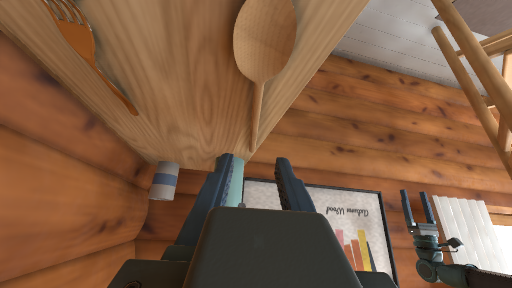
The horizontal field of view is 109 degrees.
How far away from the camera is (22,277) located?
0.236 metres

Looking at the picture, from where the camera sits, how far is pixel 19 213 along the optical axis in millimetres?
200

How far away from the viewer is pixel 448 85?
141.6 centimetres

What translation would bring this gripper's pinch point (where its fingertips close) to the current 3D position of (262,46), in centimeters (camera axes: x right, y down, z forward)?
(0.7, -9.8, -1.4)

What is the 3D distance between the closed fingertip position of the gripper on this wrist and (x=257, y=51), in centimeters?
9.7

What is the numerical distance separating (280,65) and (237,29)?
0.168 feet

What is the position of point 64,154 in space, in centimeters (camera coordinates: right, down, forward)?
(-28.0, 1.5, 27.2)

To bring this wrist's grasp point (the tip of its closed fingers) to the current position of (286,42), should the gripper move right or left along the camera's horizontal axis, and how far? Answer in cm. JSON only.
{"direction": "right", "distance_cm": 2.6}

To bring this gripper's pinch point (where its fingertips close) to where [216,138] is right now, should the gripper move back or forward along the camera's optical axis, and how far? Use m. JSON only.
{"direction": "forward", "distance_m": 0.185}

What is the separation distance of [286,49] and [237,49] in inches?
1.59

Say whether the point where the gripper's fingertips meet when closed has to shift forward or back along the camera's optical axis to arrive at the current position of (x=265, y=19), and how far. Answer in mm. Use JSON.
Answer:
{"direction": "back", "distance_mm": 36}

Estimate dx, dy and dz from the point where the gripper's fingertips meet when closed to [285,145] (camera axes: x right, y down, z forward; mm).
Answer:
(138, -11, 695)

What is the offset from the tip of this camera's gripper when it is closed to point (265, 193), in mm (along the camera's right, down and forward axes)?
(39, 180, 576)

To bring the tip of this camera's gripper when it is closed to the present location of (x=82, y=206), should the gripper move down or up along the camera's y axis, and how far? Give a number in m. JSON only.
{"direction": "down", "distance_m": 0.083}

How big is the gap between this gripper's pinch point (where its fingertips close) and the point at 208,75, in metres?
0.107

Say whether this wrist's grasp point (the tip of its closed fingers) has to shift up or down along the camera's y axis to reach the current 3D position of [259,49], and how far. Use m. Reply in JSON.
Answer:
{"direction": "up", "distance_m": 0.097}

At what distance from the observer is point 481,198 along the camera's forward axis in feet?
3.458

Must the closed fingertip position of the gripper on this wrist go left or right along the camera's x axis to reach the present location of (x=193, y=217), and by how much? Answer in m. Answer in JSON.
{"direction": "left", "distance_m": 0.028}

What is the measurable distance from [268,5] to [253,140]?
217 mm

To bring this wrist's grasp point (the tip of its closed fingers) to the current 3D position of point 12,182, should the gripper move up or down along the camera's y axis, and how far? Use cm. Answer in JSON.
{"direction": "down", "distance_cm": 2.2}
